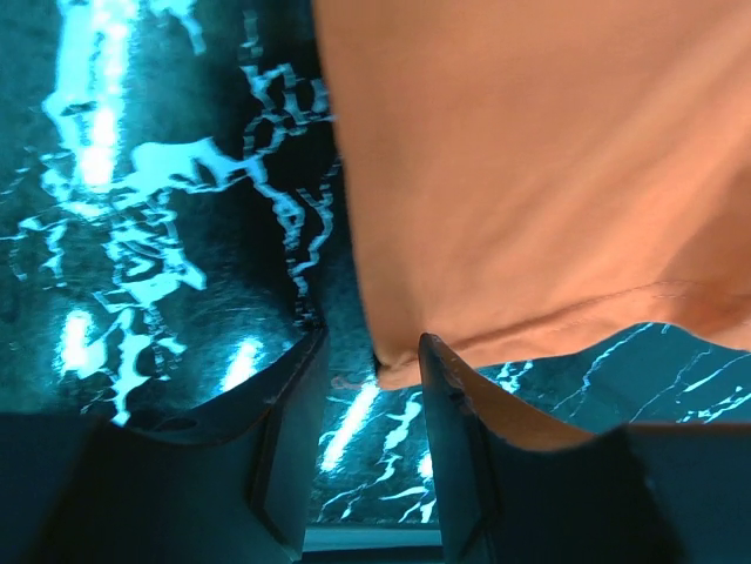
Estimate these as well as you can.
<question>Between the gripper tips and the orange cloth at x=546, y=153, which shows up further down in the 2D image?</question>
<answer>The gripper tips.</answer>
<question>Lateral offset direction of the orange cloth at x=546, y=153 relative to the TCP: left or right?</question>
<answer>Right.</answer>
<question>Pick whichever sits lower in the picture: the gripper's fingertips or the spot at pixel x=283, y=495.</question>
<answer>The spot at pixel x=283, y=495.</answer>
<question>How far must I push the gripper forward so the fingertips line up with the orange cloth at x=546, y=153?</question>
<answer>1.2 in.</answer>
